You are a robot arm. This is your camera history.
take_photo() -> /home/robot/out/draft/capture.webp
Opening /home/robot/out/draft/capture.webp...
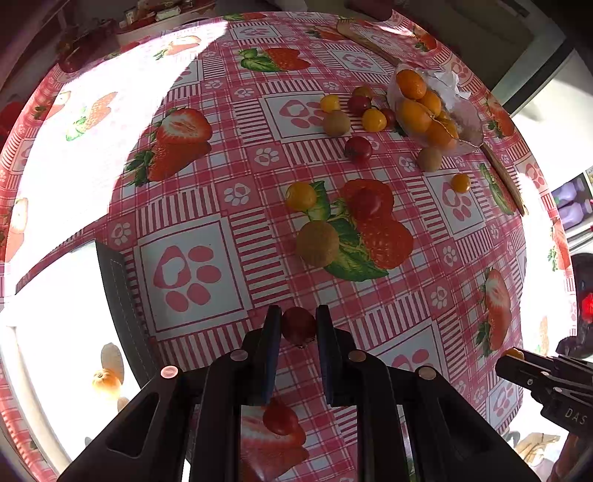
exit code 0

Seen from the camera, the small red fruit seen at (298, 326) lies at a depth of 0.113 metres.
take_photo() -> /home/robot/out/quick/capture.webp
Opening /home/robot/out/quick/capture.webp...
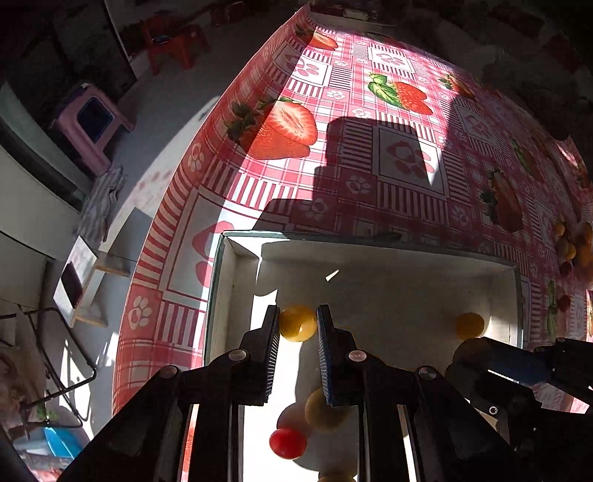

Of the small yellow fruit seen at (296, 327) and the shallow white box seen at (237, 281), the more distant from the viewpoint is the shallow white box.
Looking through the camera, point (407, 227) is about 0.156 metres away.
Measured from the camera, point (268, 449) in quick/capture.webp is 0.104 metres away.
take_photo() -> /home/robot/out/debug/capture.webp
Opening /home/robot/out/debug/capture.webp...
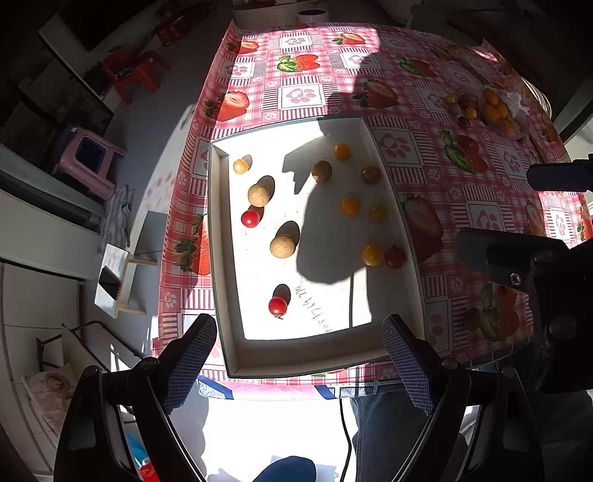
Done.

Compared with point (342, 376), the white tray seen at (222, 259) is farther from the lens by 0.039 metres.
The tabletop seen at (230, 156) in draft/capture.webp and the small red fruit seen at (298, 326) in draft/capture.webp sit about 0.135 metres from each other.
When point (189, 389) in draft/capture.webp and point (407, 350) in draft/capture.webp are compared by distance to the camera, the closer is point (189, 389) in draft/capture.webp.
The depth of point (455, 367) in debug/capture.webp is 0.061 metres.
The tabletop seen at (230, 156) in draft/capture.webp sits 0.163 metres from the camera.
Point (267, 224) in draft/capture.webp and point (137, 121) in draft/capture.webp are 0.184 metres apart.
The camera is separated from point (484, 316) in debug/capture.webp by 0.215 metres.
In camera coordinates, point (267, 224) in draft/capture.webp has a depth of 0.153 metres.
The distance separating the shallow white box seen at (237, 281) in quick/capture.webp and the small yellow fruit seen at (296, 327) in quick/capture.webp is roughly 0.047 metres.
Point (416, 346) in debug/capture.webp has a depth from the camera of 0.076 metres.
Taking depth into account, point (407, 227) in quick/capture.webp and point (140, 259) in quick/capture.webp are 0.170 metres apart.
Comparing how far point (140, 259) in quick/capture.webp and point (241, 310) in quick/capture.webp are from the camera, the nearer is point (140, 259) in quick/capture.webp.
